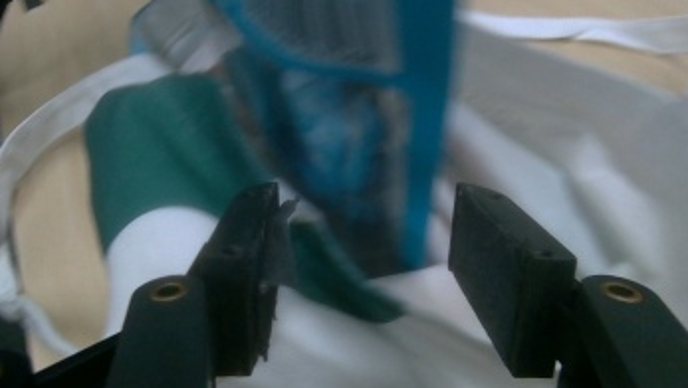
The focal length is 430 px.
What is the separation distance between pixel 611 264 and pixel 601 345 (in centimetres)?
19.9

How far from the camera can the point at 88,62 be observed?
35.9 cm

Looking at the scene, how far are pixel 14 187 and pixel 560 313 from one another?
0.352 m

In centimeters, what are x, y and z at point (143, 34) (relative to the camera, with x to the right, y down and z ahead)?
(-17.7, -14.1, 36.9)

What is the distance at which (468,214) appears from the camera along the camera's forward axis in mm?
96

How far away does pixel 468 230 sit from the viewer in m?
0.095

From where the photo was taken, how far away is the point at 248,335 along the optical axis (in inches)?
2.89

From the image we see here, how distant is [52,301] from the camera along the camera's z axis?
0.247m

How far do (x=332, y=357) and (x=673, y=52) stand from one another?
0.974ft

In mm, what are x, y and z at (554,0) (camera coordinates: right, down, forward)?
(162, -149, 335)

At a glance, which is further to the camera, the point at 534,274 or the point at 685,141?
the point at 685,141

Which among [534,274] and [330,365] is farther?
[330,365]

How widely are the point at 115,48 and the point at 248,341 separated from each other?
376 millimetres

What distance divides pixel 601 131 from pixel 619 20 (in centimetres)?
10.6

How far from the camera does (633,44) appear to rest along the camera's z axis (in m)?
0.300

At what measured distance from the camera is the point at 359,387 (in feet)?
0.655

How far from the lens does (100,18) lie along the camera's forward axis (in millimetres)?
391

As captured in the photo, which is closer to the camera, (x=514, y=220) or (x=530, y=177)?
(x=514, y=220)

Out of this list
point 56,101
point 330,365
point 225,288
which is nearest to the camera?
point 225,288

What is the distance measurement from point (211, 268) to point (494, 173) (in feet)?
0.739

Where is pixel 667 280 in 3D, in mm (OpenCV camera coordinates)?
(162, 43, 222)

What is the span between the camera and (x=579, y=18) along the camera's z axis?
0.319 metres

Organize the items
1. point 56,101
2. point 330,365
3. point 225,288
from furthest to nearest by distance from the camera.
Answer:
point 56,101 → point 330,365 → point 225,288
